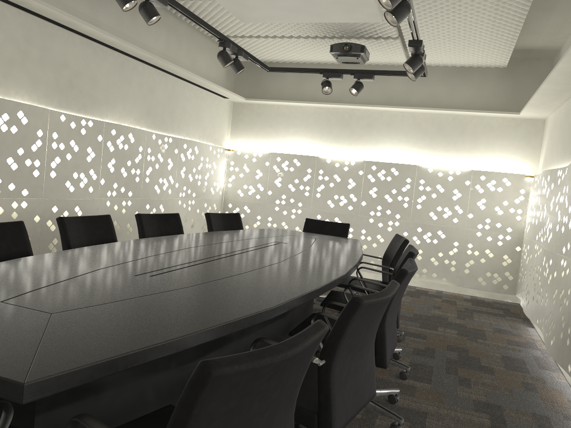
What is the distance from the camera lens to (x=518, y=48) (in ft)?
16.6

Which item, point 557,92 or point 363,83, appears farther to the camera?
point 363,83

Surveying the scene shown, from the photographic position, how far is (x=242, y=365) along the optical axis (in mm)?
882

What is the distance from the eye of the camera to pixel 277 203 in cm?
634

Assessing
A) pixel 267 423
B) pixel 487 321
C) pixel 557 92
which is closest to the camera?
pixel 267 423

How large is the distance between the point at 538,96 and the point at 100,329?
13.7 ft

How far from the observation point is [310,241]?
3625 millimetres

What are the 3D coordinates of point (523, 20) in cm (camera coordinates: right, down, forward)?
(183, -149, 380)

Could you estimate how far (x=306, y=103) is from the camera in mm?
5958

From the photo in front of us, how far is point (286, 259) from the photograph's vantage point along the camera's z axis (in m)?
2.67

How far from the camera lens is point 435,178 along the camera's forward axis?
220 inches

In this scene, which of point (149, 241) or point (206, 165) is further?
point (206, 165)

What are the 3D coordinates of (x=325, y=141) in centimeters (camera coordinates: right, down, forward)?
(50, -90, 611)

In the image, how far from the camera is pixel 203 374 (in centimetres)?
84

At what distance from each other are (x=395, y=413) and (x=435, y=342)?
157cm

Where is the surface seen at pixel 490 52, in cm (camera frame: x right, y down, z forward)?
(195, -154, 469)

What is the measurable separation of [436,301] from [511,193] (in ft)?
4.74

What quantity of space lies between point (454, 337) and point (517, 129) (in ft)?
8.99

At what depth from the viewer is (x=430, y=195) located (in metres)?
5.59

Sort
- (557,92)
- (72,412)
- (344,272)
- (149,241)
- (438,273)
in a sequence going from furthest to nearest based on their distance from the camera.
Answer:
(438,273)
(557,92)
(149,241)
(344,272)
(72,412)

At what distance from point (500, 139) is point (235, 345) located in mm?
4507

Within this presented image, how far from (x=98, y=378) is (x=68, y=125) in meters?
3.18
